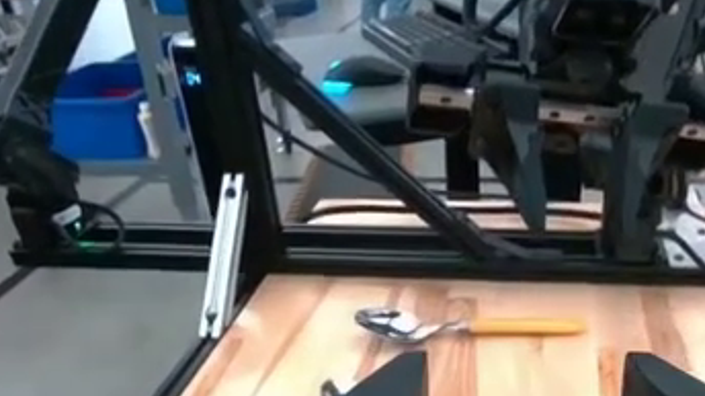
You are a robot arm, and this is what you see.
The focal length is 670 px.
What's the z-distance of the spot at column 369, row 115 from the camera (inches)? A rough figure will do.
37in.
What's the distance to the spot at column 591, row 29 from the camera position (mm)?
327mm.
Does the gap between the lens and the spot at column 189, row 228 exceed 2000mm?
No.
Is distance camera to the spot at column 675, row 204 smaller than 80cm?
Yes.
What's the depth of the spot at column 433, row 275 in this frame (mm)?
645mm.
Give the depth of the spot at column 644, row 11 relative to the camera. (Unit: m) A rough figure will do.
0.30m.
